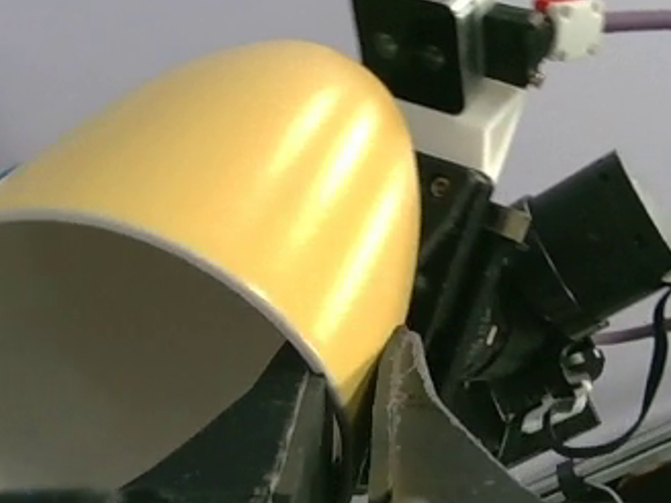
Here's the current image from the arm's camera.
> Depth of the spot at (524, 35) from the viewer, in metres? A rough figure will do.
0.24 metres
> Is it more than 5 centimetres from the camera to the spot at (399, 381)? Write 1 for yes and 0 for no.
1
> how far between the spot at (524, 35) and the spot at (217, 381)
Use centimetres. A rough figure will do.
14 centimetres
